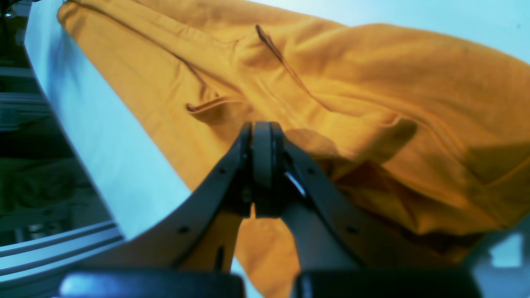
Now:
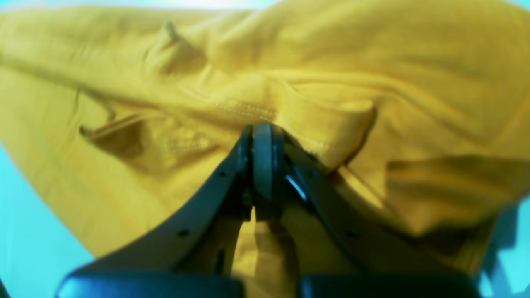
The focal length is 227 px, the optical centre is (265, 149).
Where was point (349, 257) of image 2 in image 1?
on the gripper
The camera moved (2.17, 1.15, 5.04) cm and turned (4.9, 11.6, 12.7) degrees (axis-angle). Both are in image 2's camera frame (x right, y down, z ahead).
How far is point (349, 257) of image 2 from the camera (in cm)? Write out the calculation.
Same point in image 1: it moves with the camera, so can't triangulate
Estimated depth ~ 5.1 cm
